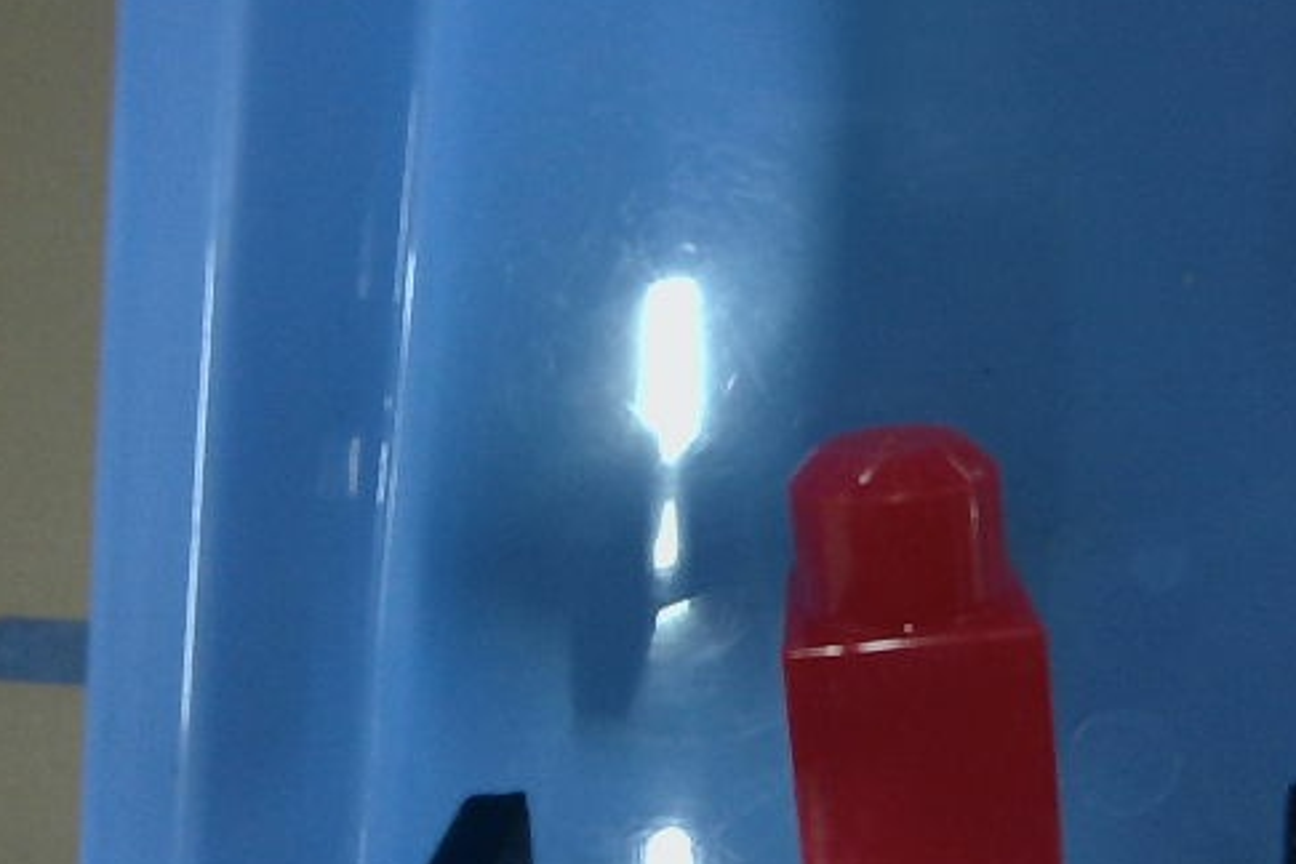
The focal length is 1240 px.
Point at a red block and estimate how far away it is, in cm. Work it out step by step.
Position in the image: (918, 686)
Edges: (789, 692), (1047, 674)
Span in the image = sqrt((1047 - 789)^2 + (692 - 674)^2) = 259 px
Real span ≈ 3.0 cm
Distance from the camera = focal length * real span / span in the image = 1240 * 3.0 / 259 = 14.4 cm
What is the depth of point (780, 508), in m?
0.171
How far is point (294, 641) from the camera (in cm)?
15.8
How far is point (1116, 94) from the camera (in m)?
0.162
